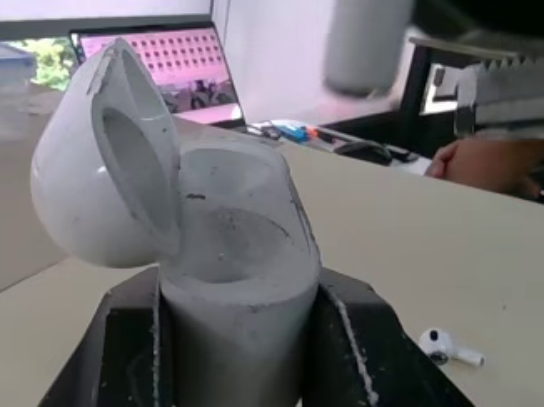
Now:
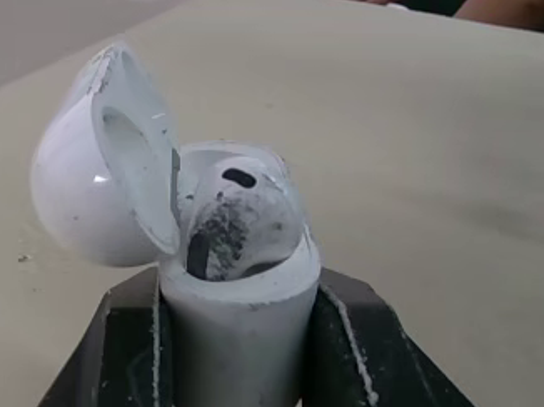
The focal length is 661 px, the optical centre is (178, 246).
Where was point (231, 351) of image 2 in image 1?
on the gripper
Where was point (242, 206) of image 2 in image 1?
moved
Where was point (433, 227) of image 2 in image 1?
out of view
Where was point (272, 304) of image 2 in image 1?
moved
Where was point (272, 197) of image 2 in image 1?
moved
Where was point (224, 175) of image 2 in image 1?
on the gripper
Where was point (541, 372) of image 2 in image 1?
out of view
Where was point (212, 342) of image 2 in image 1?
on the gripper
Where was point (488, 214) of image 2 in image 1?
out of view
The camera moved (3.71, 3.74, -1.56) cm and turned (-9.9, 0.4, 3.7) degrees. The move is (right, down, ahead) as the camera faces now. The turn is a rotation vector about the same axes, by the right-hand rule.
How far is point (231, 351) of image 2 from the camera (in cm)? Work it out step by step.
Same point in image 1: it moves with the camera, so can't triangulate
Depth by eye ≈ 7.7 cm
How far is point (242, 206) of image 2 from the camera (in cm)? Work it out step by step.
Same point in image 1: it moved, so can't triangulate
Depth by eye ≈ 8.6 cm
